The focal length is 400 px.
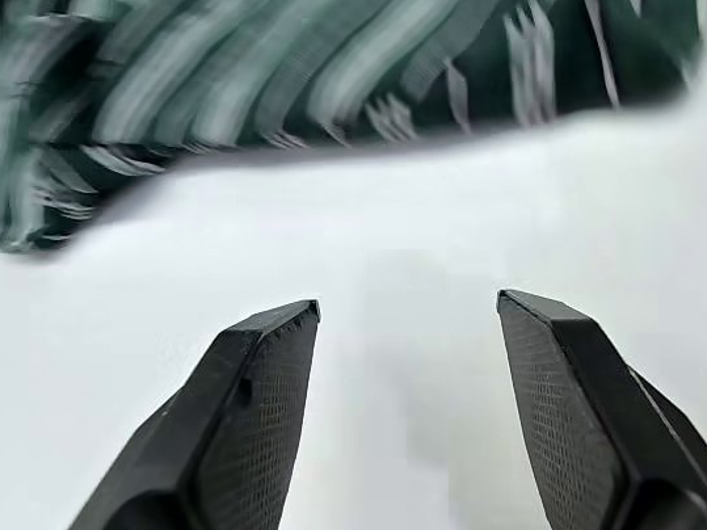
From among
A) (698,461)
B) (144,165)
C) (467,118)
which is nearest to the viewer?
(698,461)

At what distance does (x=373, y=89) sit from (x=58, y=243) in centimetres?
20.9

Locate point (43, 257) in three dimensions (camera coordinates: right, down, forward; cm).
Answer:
(-18.6, -0.4, 24.8)

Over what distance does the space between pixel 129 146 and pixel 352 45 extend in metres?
0.14

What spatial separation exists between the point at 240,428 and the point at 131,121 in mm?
216

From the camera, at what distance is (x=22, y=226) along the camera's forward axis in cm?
24.2

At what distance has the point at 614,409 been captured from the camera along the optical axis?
0.05 metres

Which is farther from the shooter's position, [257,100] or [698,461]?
[257,100]

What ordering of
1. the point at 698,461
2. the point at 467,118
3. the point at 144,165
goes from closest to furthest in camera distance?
the point at 698,461
the point at 467,118
the point at 144,165

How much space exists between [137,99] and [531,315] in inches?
9.02

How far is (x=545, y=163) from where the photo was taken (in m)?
0.14

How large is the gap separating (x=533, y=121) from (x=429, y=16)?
2.18 inches

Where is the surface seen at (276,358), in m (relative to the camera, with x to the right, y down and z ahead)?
(-0.014, 0.018, 0.073)

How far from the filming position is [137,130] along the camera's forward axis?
0.22 metres

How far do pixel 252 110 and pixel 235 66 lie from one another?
26 mm

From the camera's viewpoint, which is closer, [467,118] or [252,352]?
[252,352]

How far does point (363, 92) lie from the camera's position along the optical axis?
0.542 feet

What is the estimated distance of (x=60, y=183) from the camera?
0.23m

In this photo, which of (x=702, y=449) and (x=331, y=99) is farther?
(x=331, y=99)

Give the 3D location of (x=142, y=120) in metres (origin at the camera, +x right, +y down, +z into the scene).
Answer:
(-0.110, -0.075, 0.220)

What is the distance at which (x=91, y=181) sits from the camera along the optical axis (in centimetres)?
23.4

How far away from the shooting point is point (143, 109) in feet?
0.72

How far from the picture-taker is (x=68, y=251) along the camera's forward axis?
0.796 ft
